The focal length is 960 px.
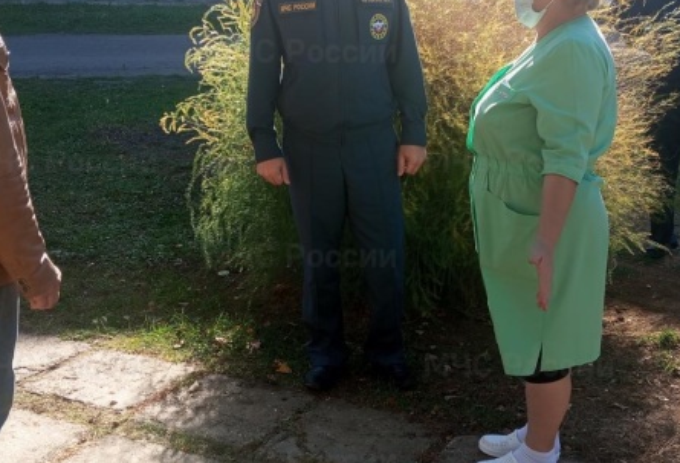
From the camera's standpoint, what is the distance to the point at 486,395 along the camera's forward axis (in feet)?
12.4

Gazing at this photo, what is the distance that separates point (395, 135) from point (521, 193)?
3.27ft

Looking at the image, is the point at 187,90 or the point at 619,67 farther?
the point at 187,90

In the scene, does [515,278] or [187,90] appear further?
[187,90]

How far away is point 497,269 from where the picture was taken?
117 inches

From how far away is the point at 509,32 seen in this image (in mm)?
4390

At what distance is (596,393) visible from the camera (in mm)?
3760

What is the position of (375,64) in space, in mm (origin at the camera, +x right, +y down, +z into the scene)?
(134, -637, 3627)

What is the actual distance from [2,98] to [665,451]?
245 cm

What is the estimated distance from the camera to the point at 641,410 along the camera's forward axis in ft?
11.9

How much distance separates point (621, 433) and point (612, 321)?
3.65ft

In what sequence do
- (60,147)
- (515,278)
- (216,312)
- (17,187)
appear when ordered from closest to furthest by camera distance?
(17,187) → (515,278) → (216,312) → (60,147)

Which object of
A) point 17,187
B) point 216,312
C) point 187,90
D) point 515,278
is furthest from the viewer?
point 187,90

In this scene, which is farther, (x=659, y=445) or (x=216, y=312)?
(x=216, y=312)

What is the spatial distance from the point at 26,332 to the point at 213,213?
1.03 metres

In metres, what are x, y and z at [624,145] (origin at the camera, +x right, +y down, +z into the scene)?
(1.31, -0.39, 4.38)

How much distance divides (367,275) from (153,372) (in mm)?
1003

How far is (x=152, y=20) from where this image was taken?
15.7 m

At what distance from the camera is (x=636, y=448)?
3.35 metres

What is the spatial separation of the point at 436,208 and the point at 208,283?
1.39 m

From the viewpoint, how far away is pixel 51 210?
6180mm

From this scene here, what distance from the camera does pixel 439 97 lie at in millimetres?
4296

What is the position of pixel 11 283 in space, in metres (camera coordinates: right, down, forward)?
(-0.84, 0.13, 2.44)
